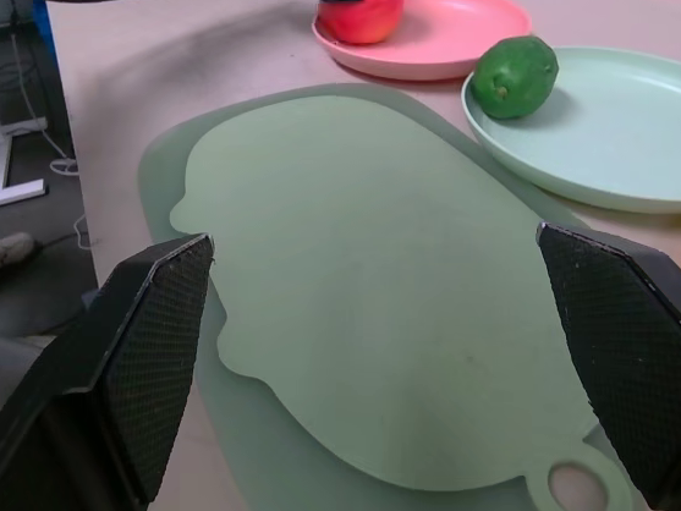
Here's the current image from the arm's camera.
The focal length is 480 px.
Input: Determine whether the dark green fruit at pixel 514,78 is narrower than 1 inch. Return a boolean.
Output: False
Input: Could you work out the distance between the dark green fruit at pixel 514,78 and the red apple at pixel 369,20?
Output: They're about 5.9 inches apart.
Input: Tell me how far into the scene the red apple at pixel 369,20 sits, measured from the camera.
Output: Somewhere near 16.1 inches.
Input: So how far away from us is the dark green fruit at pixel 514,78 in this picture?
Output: Its depth is about 12.4 inches.
